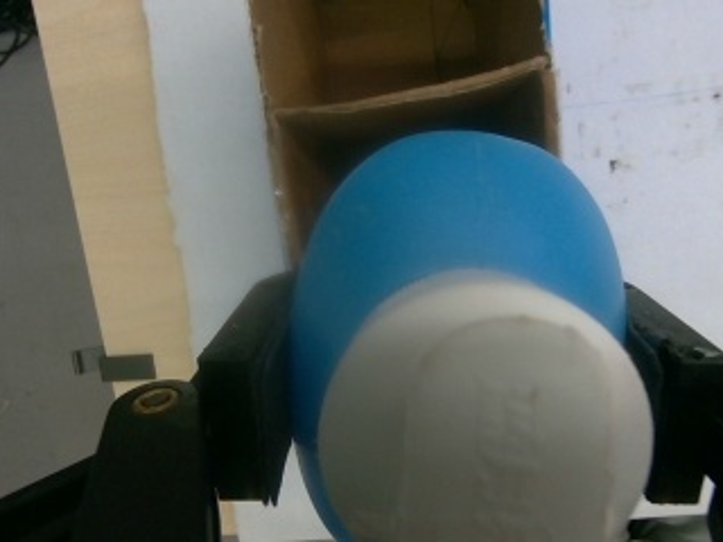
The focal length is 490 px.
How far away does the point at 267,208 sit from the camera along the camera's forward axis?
13.86 inches

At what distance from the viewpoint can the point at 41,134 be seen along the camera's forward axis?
1.084 m

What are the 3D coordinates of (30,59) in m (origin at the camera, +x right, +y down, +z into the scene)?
(-0.691, -0.443, 1.065)

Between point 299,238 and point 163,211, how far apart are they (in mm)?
230

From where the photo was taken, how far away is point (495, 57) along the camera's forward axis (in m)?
0.251

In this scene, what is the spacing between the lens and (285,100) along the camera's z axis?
0.636 feet

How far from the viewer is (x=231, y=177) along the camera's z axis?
354mm

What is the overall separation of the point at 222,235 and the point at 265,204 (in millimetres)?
40

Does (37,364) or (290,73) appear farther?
(37,364)

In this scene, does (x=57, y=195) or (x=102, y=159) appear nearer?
(x=102, y=159)

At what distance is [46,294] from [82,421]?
30.2 centimetres

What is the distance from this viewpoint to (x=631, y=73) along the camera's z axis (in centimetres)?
30.3

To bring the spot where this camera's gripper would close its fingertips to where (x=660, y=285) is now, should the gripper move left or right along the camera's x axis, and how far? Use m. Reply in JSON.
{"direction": "right", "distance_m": 0.187}

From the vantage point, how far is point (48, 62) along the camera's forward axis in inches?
14.74

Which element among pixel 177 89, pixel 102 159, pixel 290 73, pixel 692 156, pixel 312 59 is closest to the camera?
pixel 290 73

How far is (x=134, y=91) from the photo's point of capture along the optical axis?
1.200 feet

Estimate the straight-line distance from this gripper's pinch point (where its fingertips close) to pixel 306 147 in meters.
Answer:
0.120

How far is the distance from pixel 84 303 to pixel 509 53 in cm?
114.2

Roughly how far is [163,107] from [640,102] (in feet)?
1.062

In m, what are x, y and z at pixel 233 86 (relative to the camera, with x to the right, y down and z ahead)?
(-0.088, -0.127, 0.345)

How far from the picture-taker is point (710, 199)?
0.308 m

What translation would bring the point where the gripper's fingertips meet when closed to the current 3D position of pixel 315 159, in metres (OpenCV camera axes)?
(-0.037, -0.058, 0.111)

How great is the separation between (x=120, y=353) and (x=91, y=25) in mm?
245

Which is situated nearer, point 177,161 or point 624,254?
point 624,254

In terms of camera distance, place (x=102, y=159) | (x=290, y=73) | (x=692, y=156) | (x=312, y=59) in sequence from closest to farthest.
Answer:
(x=290, y=73) → (x=312, y=59) → (x=692, y=156) → (x=102, y=159)

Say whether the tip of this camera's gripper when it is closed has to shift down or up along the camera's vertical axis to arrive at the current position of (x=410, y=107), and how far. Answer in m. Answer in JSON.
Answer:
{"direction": "up", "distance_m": 0.067}

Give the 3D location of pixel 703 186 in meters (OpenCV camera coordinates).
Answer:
(0.225, -0.056, 0.307)
